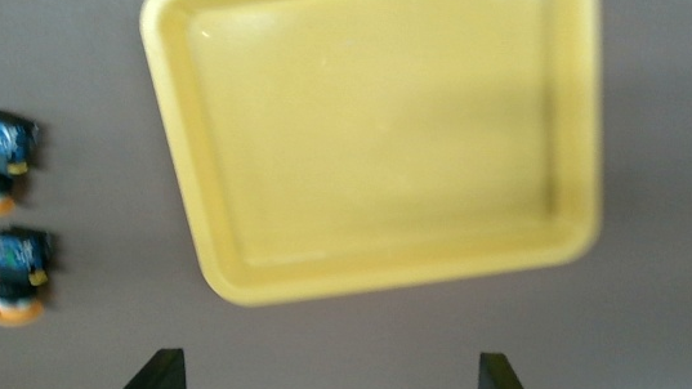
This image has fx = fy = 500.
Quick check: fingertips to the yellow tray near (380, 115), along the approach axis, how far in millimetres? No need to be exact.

256mm more.

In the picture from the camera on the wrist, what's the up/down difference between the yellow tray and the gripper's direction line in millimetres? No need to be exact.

Looks like 84mm up.

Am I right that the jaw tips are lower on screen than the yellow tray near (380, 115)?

Yes.

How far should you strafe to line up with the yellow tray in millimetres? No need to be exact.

I'd say 22mm to the right.

